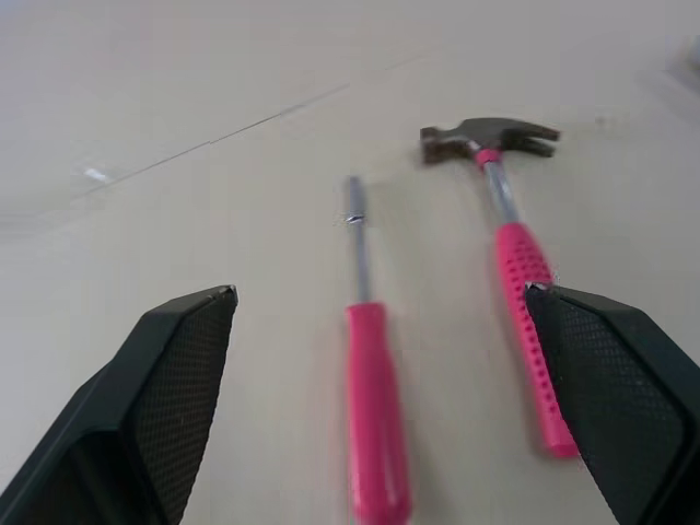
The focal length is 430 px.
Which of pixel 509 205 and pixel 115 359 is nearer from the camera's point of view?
pixel 115 359

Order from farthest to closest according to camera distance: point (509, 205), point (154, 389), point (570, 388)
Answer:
point (509, 205) → point (570, 388) → point (154, 389)

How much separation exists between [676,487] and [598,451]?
0.049ft

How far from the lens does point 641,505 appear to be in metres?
0.07

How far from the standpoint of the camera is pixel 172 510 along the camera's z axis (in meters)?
0.07

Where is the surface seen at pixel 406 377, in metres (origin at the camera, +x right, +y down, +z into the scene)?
(0.023, 0.047, 0.174)

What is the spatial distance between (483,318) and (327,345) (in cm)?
6.8

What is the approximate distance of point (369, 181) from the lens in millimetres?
246

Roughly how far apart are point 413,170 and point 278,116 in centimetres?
12.0

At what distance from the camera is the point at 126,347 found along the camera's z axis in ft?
0.22

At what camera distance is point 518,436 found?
0.495ft

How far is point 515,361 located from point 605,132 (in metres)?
0.14

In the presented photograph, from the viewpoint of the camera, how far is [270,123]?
30.5cm

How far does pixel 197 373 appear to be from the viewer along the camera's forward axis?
0.255ft

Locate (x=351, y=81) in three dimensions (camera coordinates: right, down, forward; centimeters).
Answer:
(0.1, -13.3, 31.4)

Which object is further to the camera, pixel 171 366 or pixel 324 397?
pixel 324 397

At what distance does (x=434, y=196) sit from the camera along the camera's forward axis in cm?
23.0

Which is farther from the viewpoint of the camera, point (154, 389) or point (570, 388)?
point (570, 388)

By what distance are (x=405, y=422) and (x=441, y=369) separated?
0.086 feet

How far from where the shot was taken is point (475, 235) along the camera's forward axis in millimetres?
210

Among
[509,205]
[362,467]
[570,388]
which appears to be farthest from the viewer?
[509,205]

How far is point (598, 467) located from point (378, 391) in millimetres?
94

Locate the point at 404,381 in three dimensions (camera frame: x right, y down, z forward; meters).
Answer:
(0.022, 0.048, 0.173)
